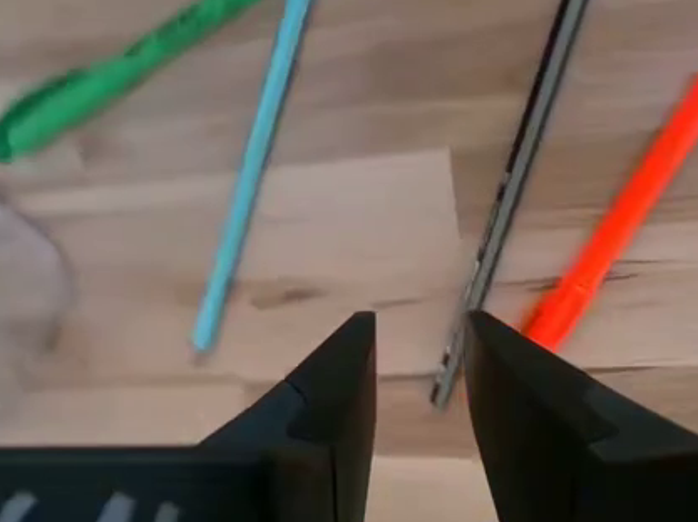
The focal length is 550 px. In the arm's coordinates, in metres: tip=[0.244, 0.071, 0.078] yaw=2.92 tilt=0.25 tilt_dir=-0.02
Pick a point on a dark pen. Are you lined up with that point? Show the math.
Dark pen: pixel (516, 189)
Where the gripper would land: (468, 193)
Offset right in the picture ~ 0.016 m
Offset up in the picture ~ 0.004 m
Picture right, in the arm's axes = (cos(yaw), sin(yaw)) = (cos(2.92), sin(2.92)) = (-0.976, 0.220)
Picture up, in the arm's axes = (-sin(yaw), cos(yaw)) = (-0.220, -0.976)
Move = offset right * picture right + offset up * picture up = 0.016 * (-0.976, 0.220) + 0.004 * (-0.220, -0.976) = (-0.016, 0.000) m
New position = tip + move = (0.244, 0.071) + (-0.016, 0.000) = (0.228, 0.071) m
Distance to move = sqrt((-0.016)**2 + 0.000**2) = 0.016 m
Lined up (within 0.02 m)? 0.016 < 0.02, so yes
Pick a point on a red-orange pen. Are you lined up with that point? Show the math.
Red-orange pen: pixel (625, 213)
Where the gripper would land: (468, 193)
Offset right in the picture ~ 0.052 m
Offset up in the picture ~ -0.002 m
Picture right, in the arm's axes = (cos(yaw), sin(yaw)) = (cos(2.92), sin(2.92)) = (-0.976, 0.220)
Picture up, in the arm's axes = (-sin(yaw), cos(yaw)) = (-0.220, -0.976)
Move = offset right * picture right + offset up * picture up = 0.052 * (-0.976, 0.220) + (-0.002) * (-0.220, -0.976) = (-0.050, 0.013) m
New position = tip + move = (0.244, 0.071) + (-0.050, 0.013) = (0.194, 0.084) m
Distance to move = sqrt((-0.050)**2 + 0.013**2) = 0.052 m
Lined up (within 0.02 m)? 0.052 >= 0.02, so no
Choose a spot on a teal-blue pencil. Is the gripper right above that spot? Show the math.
Teal-blue pencil: pixel (255, 149)
Where the gripper would land: (468, 193)
Offset right in the picture ~ -0.076 m
Offset up in the picture ~ 0.013 m
Picture right, in the arm's axes = (cos(yaw), sin(yaw)) = (cos(2.92), sin(2.92)) = (-0.976, 0.220)
Picture up, in the arm's axes = (-sin(yaw), cos(yaw)) = (-0.220, -0.976)
Move = offset right * picture right + offset up * picture up = -0.076 * (-0.976, 0.220) + 0.013 * (-0.220, -0.976) = (0.071, -0.029) m
New position = tip + move = (0.244, 0.071) + (0.071, -0.029) = (0.315, 0.042) m
Distance to move = sqrt(0.071**2 + (-0.029)**2) = 0.077 m
Lined up (within 0.02 m)? 0.077 >= 0.02, so no
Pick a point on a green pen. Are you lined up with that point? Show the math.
Green pen: pixel (139, 52)
Where the gripper would land: (468, 193)
Offset right in the picture ~ -0.117 m
Offset up in the picture ~ 0.045 m
Picture right, in the arm's axes = (cos(yaw), sin(yaw)) = (cos(2.92), sin(2.92)) = (-0.976, 0.220)
Picture up, in the arm's axes = (-sin(yaw), cos(yaw)) = (-0.220, -0.976)
Move = offset right * picture right + offset up * picture up = -0.117 * (-0.976, 0.220) + 0.045 * (-0.220, -0.976) = (0.104, -0.070) m
New position = tip + move = (0.244, 0.071) + (0.104, -0.070) = (0.348, 0.001) m
Distance to move = sqrt(0.104**2 + (-0.070)**2) = 0.125 m
Lined up (within 0.02 m)? 0.125 >= 0.02, so no
